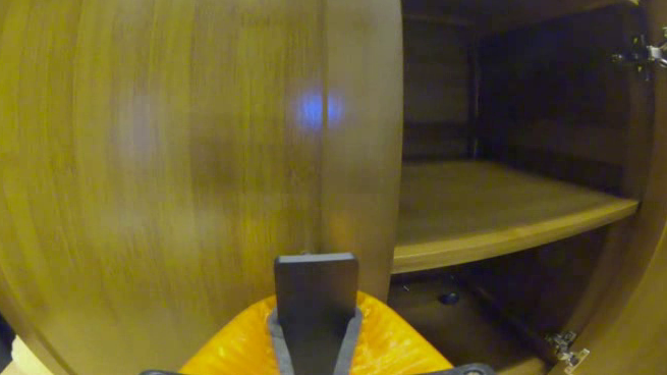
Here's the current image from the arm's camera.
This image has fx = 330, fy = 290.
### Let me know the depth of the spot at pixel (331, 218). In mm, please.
about 138 mm

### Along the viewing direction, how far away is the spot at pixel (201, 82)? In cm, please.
about 12 cm

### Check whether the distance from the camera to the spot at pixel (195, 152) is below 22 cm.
yes

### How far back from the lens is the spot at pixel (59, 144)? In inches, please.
about 4 in

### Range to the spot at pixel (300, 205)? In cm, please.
about 14 cm

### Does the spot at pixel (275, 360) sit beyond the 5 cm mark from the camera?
yes

